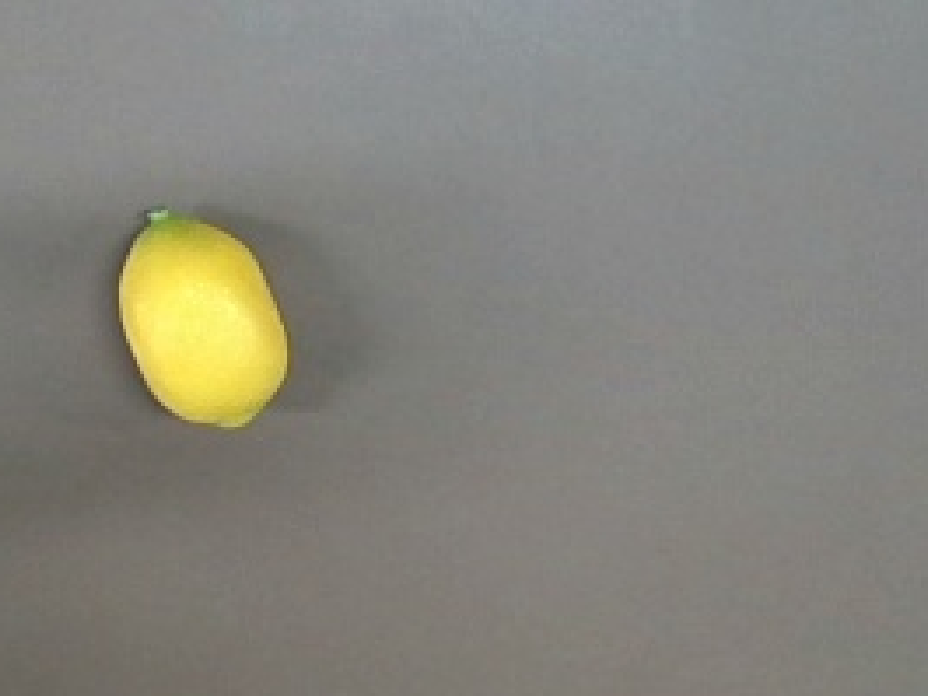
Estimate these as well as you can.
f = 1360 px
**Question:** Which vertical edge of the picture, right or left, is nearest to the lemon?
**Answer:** left

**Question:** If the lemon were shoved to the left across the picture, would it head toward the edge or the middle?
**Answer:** the edge

